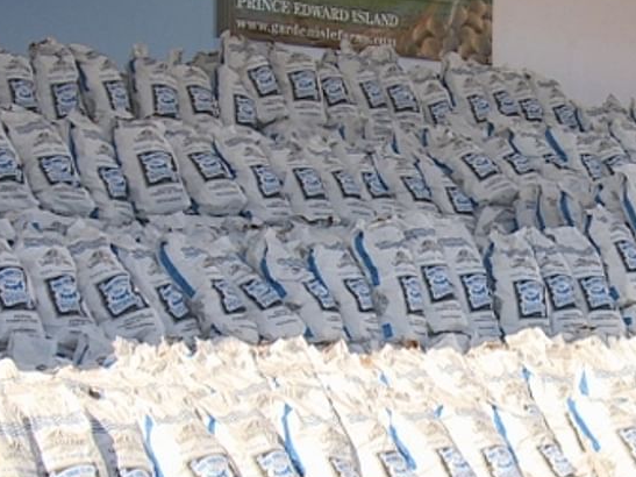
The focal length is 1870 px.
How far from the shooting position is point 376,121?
10499mm

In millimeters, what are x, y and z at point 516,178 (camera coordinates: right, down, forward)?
(1069, -323, 10020)

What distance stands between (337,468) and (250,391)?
0.42 metres

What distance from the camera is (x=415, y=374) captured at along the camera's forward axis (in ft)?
22.3

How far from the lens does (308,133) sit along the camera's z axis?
10.0m

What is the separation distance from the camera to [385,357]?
712 cm

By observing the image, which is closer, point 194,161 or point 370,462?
point 370,462

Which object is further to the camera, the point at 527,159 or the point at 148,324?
the point at 527,159

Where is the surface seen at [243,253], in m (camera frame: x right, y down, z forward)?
(-0.33, 0.06, 8.30)

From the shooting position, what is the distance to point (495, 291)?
28.3ft

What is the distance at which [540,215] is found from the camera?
9768mm

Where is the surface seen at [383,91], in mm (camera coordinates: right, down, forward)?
(376, -849, 10796)

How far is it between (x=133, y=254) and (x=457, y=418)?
2.03 metres

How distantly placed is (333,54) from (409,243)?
270cm

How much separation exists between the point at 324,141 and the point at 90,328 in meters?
2.75

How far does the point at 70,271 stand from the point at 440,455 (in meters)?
1.98

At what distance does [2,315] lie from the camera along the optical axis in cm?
719

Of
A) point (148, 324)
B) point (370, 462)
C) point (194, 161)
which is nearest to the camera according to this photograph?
point (370, 462)

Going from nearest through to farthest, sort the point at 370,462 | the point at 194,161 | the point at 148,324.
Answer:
the point at 370,462, the point at 148,324, the point at 194,161

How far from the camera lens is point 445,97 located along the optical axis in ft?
36.3

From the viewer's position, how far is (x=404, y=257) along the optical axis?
8.37 m

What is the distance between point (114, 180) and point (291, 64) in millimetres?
2034
